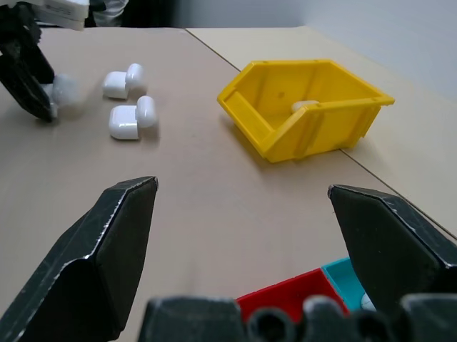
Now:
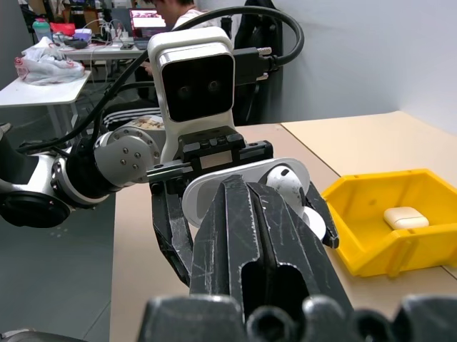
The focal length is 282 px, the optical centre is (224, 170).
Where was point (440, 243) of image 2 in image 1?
[342, 121]
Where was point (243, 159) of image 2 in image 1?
out of view
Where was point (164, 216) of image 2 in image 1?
moved
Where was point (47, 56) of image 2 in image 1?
out of view
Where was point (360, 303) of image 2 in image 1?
[270, 185]
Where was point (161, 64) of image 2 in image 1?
out of view
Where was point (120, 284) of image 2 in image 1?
out of view
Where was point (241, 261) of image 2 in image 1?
on the gripper
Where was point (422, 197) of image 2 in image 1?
[326, 89]
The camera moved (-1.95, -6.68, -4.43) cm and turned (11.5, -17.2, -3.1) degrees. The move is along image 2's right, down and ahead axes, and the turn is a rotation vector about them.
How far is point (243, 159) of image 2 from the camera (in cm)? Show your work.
Same point in image 1: out of view, so can't triangulate
Depth ≈ 16.6 cm
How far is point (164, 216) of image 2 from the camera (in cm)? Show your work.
Same point in image 1: it moved, so can't triangulate
Depth ≈ 14.3 cm
